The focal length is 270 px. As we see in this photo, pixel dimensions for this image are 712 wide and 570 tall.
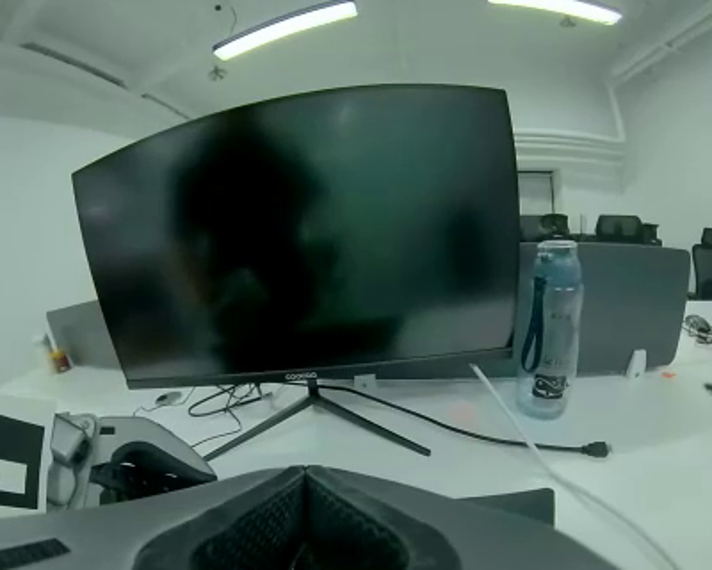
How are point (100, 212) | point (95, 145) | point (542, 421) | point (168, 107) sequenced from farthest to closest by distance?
point (168, 107)
point (95, 145)
point (542, 421)
point (100, 212)

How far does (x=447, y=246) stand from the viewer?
1.110 ft

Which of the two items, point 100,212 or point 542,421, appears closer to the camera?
point 100,212

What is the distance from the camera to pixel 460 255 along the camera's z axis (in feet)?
1.12

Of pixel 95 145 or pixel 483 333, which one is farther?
pixel 95 145

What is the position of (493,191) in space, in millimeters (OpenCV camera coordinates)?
(174, -120, 330)

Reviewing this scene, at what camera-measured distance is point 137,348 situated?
0.32 meters

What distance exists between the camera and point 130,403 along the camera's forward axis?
45.6cm

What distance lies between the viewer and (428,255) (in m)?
0.34

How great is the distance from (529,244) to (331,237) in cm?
29.2

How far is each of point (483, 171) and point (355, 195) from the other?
163 mm

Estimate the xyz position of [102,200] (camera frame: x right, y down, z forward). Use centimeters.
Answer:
(-34.3, -13.7, 27.5)

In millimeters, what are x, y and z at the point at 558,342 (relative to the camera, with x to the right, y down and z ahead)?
(285, 69, 335)

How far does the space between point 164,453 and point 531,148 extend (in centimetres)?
384.9

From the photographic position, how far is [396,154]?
311 millimetres

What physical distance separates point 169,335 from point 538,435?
0.56 meters

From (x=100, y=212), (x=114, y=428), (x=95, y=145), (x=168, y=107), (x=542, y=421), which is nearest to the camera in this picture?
(x=114, y=428)

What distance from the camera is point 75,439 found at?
3.56 inches

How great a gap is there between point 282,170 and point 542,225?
305.3cm

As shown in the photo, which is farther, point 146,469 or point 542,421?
point 542,421

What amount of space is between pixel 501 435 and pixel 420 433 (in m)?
0.12

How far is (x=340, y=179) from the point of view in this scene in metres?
0.31

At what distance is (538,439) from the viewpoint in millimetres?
315
